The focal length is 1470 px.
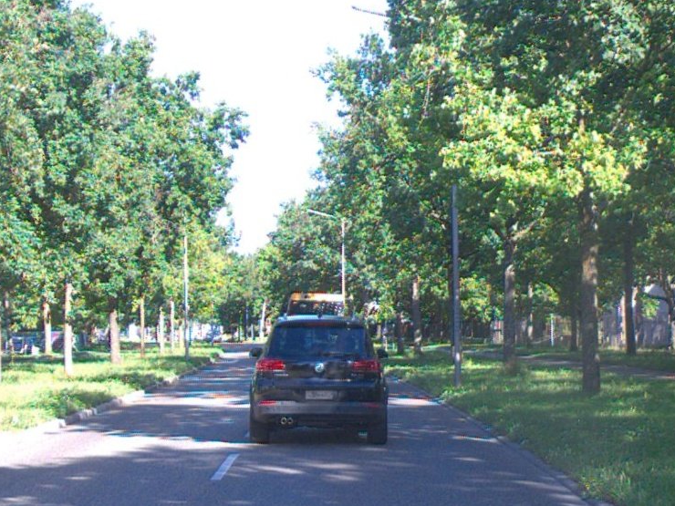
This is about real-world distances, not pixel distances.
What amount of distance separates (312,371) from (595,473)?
5.10 meters

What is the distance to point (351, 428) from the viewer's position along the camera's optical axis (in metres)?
19.1

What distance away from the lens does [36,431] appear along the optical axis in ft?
78.1

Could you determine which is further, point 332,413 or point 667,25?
point 332,413

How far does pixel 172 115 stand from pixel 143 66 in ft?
6.95

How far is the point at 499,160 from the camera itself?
2705 centimetres

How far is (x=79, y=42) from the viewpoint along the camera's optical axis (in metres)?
35.2

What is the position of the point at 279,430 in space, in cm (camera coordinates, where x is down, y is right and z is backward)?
(216, -74, -1878)

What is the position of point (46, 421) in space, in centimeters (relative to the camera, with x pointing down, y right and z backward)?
(275, -494, -2524)

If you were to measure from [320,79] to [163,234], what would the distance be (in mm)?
19647

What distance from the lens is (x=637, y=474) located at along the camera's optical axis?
1393cm

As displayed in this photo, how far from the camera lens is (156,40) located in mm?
61080

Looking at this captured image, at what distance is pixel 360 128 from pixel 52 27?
11.4 meters

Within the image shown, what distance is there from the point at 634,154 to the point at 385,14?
21.1ft

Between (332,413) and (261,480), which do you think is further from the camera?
(332,413)

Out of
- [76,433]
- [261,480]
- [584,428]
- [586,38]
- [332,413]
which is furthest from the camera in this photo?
[76,433]

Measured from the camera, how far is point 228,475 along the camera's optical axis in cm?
1556

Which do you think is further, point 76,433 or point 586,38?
point 76,433

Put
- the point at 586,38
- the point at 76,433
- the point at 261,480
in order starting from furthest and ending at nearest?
the point at 76,433 → the point at 586,38 → the point at 261,480

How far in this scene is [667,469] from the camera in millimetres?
13774

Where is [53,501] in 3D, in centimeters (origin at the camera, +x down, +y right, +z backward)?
(222, -265, -1381)

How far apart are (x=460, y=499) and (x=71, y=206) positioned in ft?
72.2

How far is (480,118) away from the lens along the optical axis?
24.3 metres
